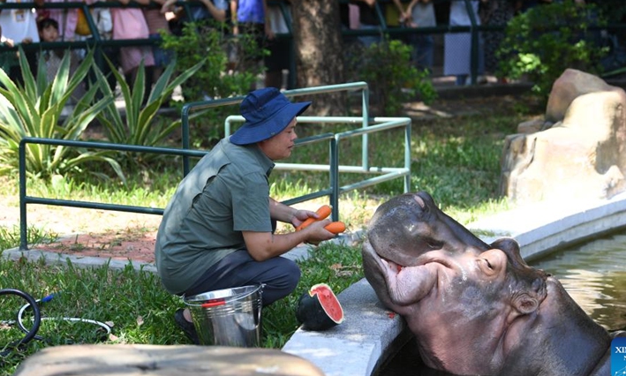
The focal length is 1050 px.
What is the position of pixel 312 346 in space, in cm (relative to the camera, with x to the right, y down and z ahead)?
(0, 73, 482)

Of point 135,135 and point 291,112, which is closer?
point 291,112

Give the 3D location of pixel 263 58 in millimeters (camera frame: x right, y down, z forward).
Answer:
(-596, -1559, 12679)

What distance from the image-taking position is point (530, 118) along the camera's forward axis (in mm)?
13728

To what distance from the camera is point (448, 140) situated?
39.2ft

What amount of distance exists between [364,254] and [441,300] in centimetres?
46

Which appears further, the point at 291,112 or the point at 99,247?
the point at 99,247

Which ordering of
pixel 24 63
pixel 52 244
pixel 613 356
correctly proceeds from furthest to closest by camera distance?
1. pixel 24 63
2. pixel 52 244
3. pixel 613 356

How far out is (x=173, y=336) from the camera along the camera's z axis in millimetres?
5294

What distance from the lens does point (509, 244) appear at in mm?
5306

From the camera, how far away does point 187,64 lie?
1129 cm

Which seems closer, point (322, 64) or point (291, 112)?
point (291, 112)

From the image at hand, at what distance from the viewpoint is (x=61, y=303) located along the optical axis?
575cm

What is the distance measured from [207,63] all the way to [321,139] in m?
4.63

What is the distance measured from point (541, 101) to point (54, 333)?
403 inches

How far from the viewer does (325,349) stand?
4.78m

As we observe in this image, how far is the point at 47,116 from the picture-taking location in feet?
29.7

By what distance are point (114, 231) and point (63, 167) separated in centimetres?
175

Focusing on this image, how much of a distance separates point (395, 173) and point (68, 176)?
2.99 meters

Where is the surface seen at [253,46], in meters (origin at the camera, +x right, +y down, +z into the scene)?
(-0.67, -1.61, 11.98)

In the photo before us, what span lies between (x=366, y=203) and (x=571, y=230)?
5.43ft

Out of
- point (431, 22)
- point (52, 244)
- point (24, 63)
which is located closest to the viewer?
point (52, 244)

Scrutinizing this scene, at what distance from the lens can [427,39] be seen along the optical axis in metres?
14.6
